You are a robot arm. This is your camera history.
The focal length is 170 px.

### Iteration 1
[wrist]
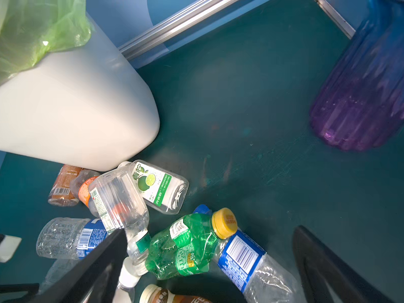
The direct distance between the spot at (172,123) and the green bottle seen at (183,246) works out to 25 cm.
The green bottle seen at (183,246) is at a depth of 24 cm.
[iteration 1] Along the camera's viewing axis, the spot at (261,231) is 27 cm out.

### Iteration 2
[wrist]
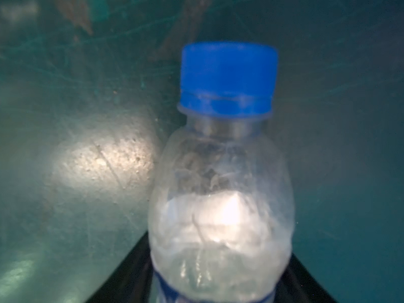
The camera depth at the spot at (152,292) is 11 cm.
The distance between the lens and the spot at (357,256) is 15 cm.

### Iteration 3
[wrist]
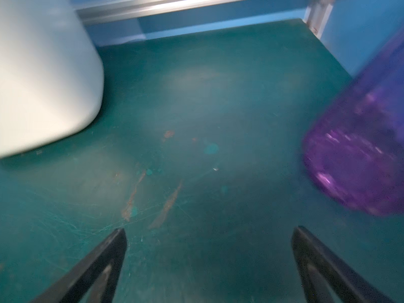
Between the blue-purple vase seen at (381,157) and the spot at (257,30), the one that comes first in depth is the blue-purple vase seen at (381,157).
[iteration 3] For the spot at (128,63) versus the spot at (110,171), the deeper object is the spot at (128,63).
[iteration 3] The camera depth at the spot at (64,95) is 23 cm.
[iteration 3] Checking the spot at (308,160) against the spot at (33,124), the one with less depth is the spot at (308,160).
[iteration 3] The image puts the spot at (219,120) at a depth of 25 cm.
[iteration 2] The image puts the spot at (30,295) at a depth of 15 cm.
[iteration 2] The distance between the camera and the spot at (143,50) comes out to 7 cm.
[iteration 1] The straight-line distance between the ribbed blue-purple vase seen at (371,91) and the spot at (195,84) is 33 cm.
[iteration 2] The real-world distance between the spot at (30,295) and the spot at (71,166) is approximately 13 cm.
